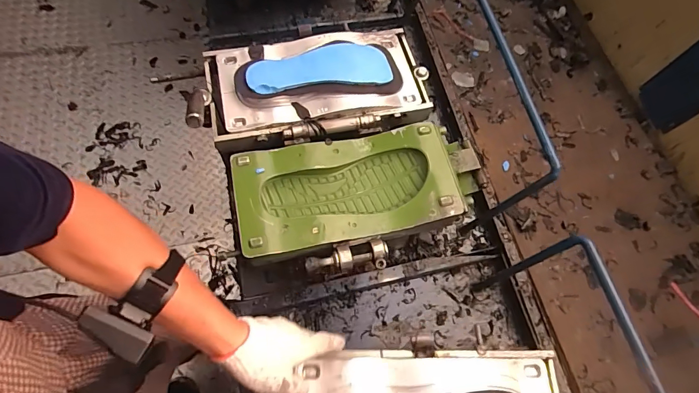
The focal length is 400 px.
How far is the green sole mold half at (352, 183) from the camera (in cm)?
63.9
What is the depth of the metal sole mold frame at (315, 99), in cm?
72.2
